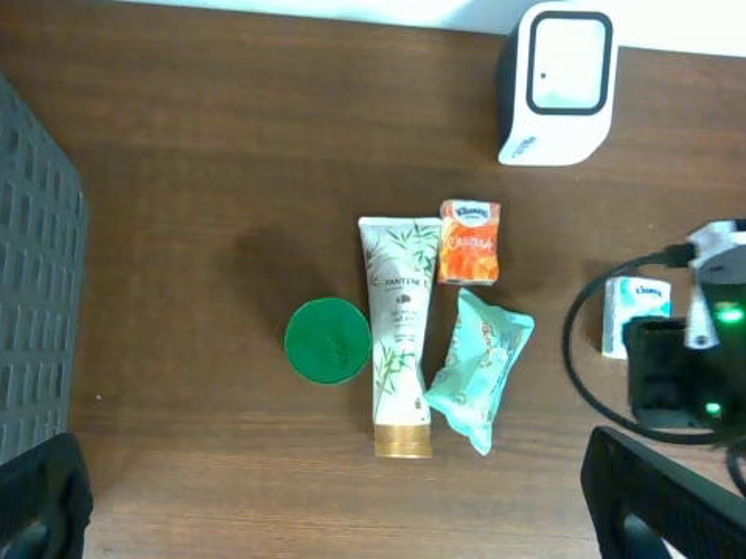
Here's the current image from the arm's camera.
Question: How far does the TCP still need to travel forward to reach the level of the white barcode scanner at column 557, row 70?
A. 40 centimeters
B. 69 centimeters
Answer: A.

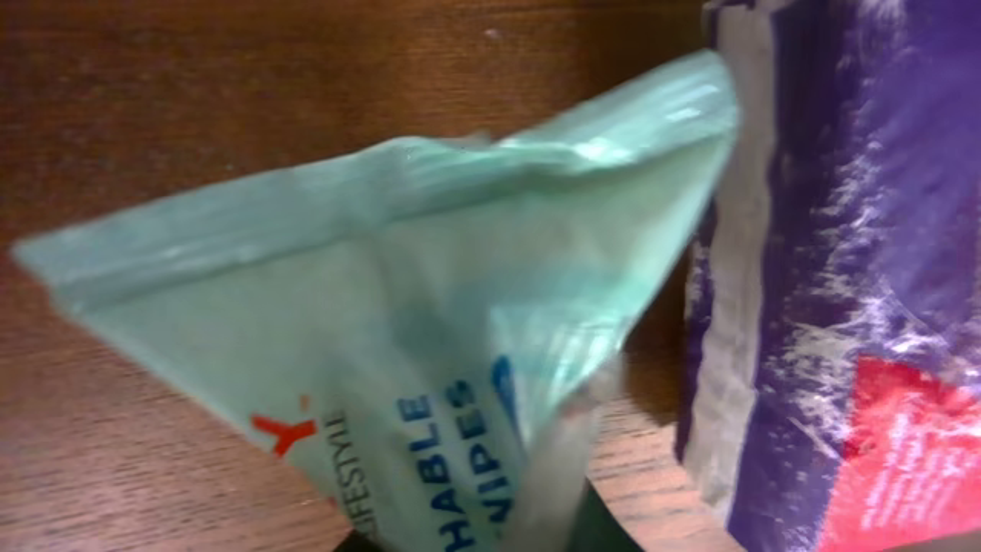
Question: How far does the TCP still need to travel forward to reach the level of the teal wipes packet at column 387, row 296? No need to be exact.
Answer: 4 centimeters

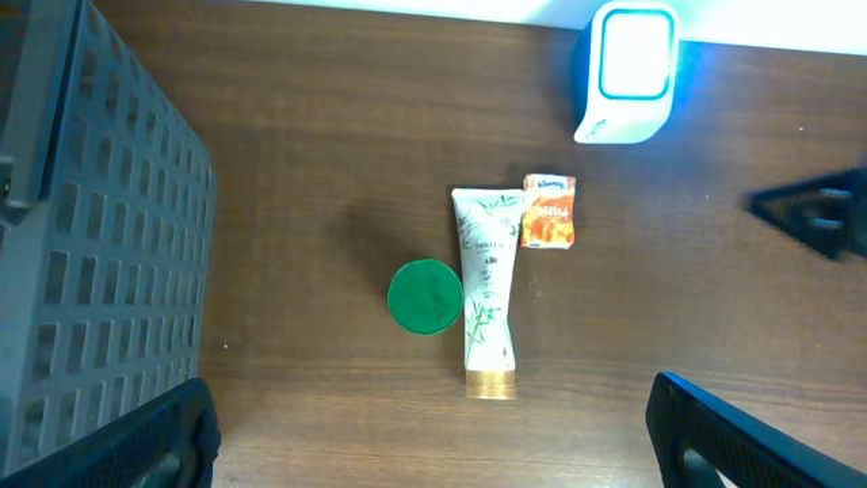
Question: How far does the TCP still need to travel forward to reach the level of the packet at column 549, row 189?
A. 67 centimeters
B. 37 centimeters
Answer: B.

